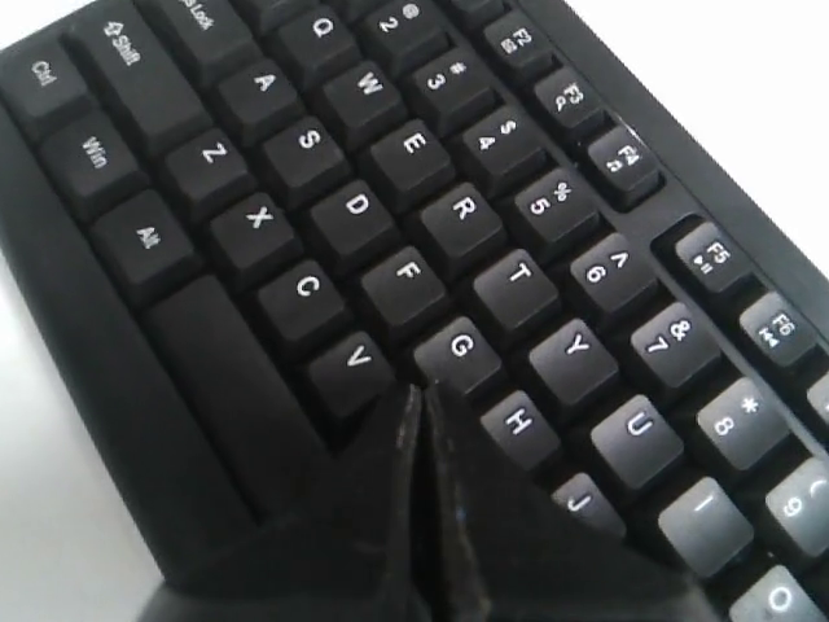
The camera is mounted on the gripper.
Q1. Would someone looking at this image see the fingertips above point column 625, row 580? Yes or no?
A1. Yes.

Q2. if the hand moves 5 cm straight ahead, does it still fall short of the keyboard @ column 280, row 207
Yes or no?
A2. No.

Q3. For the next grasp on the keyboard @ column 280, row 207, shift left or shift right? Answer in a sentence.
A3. From the hand's current position, the keyboard @ column 280, row 207 is to the left.

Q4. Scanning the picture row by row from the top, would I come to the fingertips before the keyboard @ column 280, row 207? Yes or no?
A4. No.

